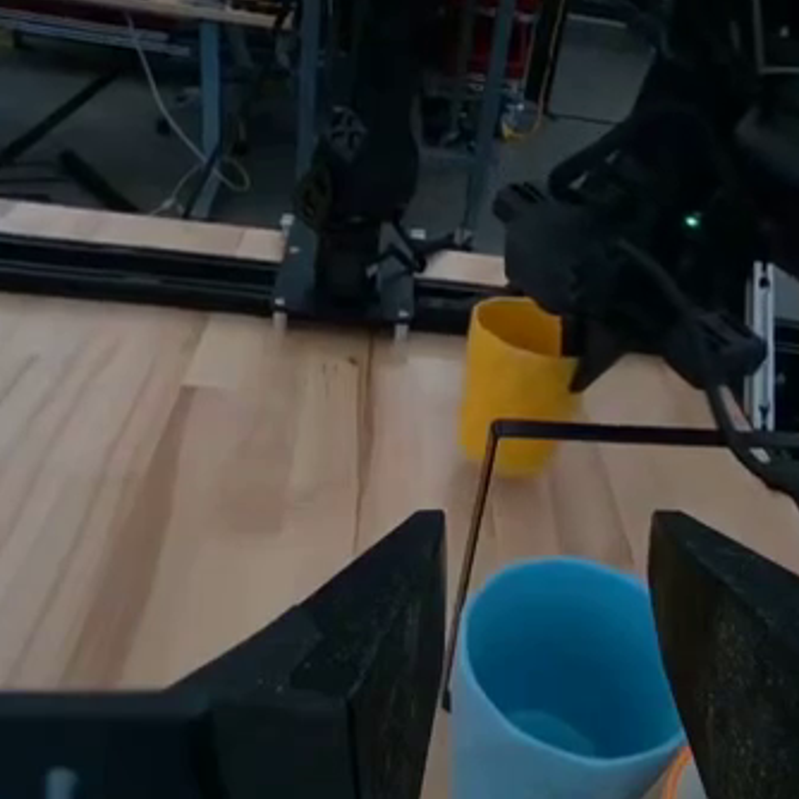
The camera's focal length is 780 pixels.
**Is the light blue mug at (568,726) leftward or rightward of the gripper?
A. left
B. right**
B

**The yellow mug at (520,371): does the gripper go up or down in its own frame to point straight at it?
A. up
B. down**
B

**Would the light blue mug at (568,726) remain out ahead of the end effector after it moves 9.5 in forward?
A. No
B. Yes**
A

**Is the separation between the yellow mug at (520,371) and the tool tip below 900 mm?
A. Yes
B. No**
A

